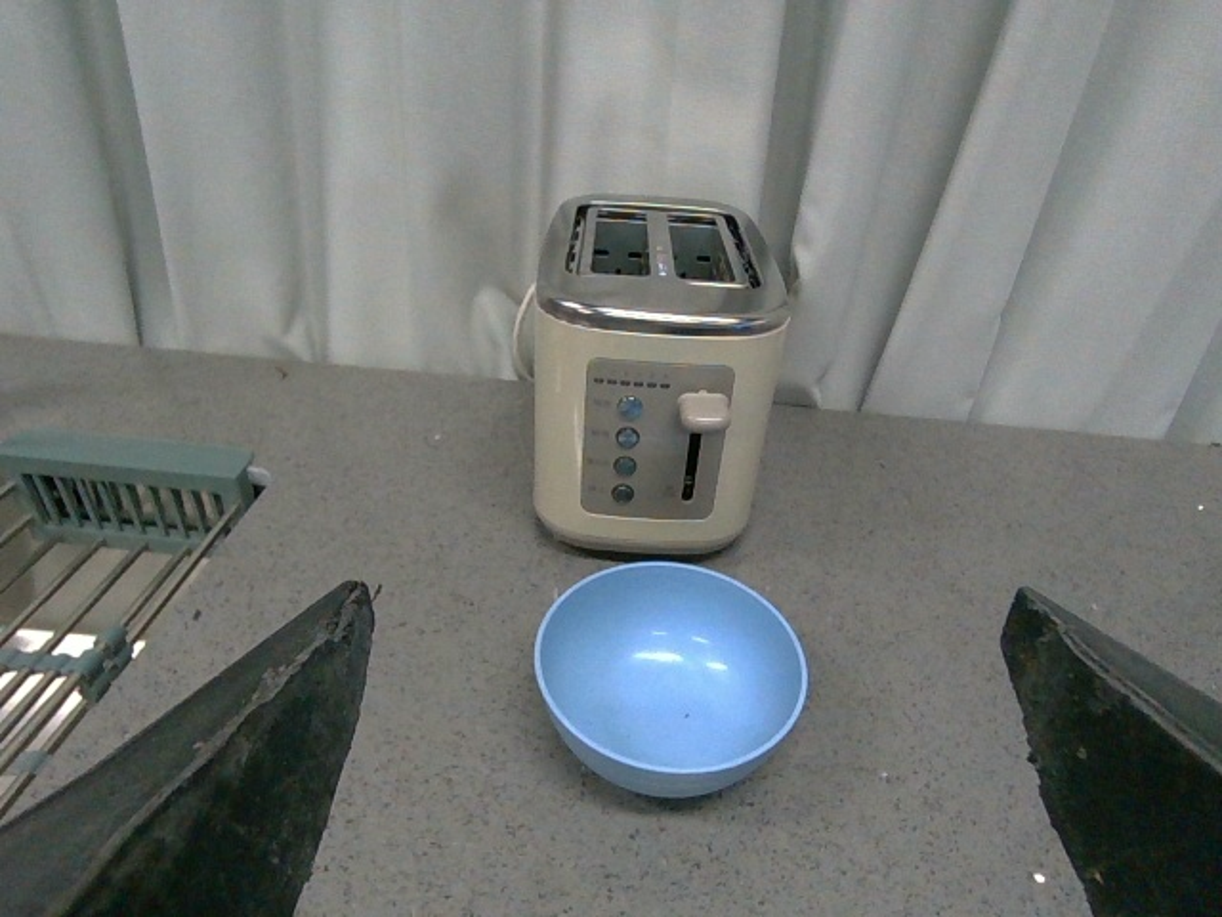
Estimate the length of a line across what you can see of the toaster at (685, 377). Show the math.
Physical size ~ 14.1 cm
Opposite edges: (536, 369), (774, 383)
Size in the image = sqrt((774 - 536)**2 + (383 - 369)**2) = 238 px
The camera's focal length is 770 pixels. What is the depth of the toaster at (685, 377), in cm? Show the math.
Depth = focal length * physical size / size in the image = 770 * 14.1 / 238 = 45.6 cm
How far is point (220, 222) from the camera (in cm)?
67.4
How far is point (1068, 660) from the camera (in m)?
0.085
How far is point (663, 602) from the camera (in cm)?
44.0
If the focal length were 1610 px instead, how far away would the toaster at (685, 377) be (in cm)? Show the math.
Depth = focal length * physical size / size in the image = 1610 * 14.1 / 238 = 95.4 cm
